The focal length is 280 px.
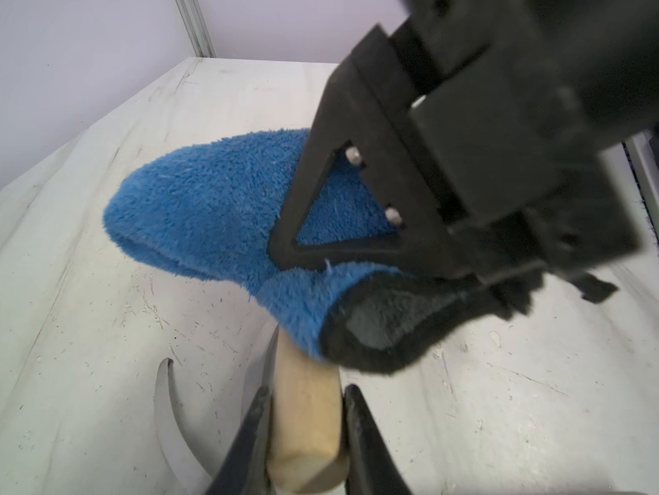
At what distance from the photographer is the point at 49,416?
18.5cm

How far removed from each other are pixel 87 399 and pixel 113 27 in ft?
1.856

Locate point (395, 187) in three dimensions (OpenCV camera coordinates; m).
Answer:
(0.019, -0.017, 0.082)

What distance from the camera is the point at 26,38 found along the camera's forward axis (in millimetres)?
356

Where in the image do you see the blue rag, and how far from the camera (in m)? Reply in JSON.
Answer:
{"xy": [201, 205], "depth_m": 0.110}

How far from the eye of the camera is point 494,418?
172 mm

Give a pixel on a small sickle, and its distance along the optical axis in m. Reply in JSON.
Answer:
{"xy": [303, 432], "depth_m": 0.071}

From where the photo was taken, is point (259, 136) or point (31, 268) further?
point (31, 268)

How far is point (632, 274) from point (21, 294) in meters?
0.519

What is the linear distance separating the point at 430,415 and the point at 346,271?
12.4 centimetres

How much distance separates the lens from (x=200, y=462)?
165 mm

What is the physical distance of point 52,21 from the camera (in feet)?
1.238

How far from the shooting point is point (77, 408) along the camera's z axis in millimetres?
187

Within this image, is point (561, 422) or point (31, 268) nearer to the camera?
point (561, 422)

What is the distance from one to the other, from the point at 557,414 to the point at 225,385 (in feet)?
0.676

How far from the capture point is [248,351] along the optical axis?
203 millimetres

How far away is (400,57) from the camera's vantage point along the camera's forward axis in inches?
2.68

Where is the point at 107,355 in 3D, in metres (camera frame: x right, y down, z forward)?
(-0.175, 0.080, 0.208)

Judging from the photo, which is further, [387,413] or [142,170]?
[387,413]
